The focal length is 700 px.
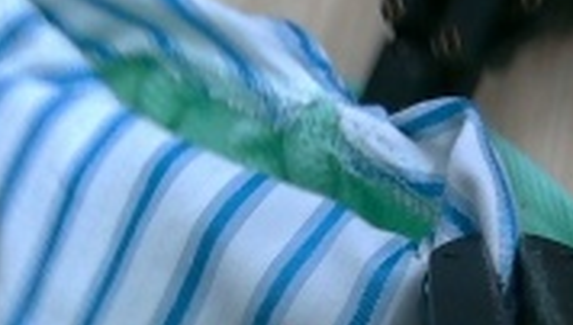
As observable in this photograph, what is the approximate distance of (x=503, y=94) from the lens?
0.21 meters

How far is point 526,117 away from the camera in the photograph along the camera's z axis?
0.21 meters

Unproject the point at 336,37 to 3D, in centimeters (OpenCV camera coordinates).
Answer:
(1.8, -4.2, 24.4)

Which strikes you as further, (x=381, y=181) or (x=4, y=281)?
(x=4, y=281)

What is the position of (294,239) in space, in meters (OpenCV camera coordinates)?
(0.002, 0.014, 0.128)

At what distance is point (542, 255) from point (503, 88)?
13.0cm

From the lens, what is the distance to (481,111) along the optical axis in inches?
8.30

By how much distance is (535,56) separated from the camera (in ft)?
0.72

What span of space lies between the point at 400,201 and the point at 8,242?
9.3 centimetres

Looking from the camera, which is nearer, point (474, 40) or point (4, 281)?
point (474, 40)

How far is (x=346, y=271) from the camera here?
0.12 m

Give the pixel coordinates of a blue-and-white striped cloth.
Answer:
(159, 287)

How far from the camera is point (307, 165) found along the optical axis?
16.7 centimetres

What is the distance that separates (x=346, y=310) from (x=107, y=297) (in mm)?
57

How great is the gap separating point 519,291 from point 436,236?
0.04m

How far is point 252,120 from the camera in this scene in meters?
0.18

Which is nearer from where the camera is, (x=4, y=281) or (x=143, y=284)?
(x=143, y=284)

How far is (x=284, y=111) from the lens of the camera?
0.566 ft
